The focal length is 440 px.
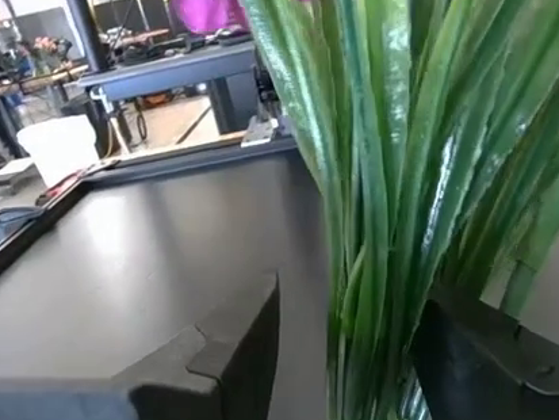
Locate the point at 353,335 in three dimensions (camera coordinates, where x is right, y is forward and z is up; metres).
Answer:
(0.015, 0.086, -0.025)

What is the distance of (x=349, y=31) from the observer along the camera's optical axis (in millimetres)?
69

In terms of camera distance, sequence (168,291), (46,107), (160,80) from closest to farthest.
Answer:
1. (168,291)
2. (160,80)
3. (46,107)

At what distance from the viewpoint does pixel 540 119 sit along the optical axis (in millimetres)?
73

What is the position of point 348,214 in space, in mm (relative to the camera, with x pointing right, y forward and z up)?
(13, 82, -1)

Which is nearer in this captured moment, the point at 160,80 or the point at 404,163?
the point at 404,163

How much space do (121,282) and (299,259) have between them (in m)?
0.185

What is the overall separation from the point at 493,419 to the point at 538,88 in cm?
5.3

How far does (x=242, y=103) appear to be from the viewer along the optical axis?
3.523 feet

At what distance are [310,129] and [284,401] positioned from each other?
230 millimetres

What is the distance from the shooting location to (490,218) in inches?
3.26

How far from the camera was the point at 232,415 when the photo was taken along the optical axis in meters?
0.061

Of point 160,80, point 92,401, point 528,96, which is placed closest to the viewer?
point 92,401

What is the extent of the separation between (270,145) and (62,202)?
1.090 feet

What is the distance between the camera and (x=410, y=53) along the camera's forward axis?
0.069 meters

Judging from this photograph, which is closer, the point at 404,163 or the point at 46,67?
the point at 404,163

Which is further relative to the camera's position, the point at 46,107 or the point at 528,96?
the point at 46,107

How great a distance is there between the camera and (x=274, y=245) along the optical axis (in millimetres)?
448

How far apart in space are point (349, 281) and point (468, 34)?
0.047 m

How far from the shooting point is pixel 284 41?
0.244ft

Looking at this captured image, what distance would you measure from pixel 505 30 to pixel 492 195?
0.099 ft

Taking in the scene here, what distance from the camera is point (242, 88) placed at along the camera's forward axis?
105.4cm

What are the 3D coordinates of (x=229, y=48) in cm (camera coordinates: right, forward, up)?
(-11.6, 103.2, 37.9)
